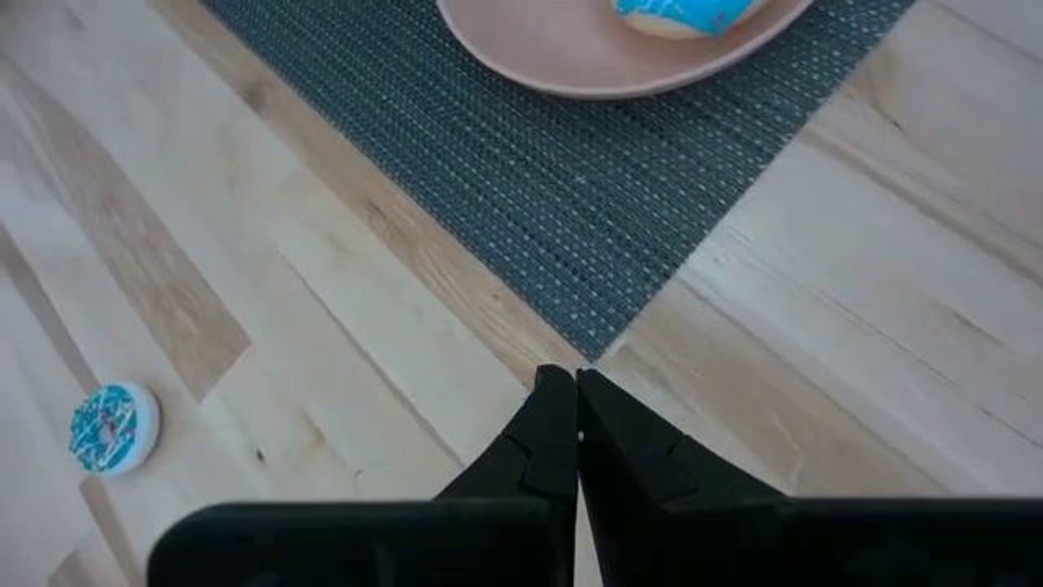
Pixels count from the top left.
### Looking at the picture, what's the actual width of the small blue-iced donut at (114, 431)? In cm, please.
4.9 centimeters

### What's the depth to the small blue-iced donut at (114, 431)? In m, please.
0.274 meters

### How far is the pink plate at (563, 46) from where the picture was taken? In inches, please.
9.9 inches

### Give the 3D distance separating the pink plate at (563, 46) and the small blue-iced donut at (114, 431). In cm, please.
30.1 centimeters

